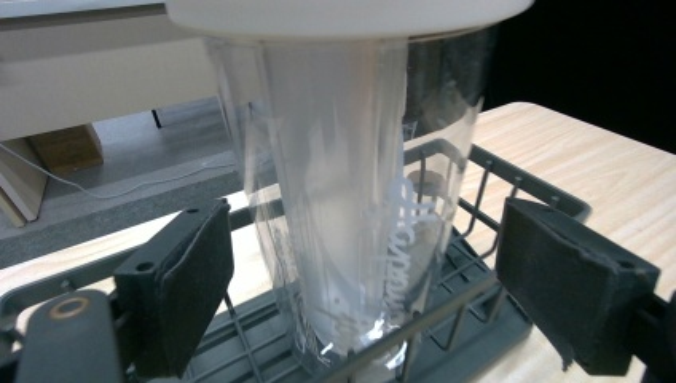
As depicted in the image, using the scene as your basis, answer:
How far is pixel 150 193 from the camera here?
4.627ft

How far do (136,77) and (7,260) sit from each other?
0.74 meters

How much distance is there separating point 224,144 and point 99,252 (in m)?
1.51

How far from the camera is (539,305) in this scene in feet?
0.27

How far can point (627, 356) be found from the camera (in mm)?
67

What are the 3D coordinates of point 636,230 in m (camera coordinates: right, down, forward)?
(0.255, 0.033, 0.292)

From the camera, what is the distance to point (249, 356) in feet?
0.63

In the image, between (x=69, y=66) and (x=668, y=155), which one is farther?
(x=69, y=66)

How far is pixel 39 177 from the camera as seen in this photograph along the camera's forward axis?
4.581 ft

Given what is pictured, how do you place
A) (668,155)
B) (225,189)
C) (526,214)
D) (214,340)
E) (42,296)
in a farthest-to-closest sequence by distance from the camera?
(225,189) > (668,155) > (214,340) > (42,296) > (526,214)

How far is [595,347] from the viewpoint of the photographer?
0.220 feet

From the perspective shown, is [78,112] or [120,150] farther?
[120,150]

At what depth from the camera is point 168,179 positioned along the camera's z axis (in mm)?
1489

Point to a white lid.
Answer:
(351,15)

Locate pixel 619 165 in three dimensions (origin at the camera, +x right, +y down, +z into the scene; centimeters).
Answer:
(30.1, -2.9, 36.7)

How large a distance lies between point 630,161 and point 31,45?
1.48 m

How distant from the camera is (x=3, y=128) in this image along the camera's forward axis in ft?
3.76

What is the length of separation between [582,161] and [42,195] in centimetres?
175.7
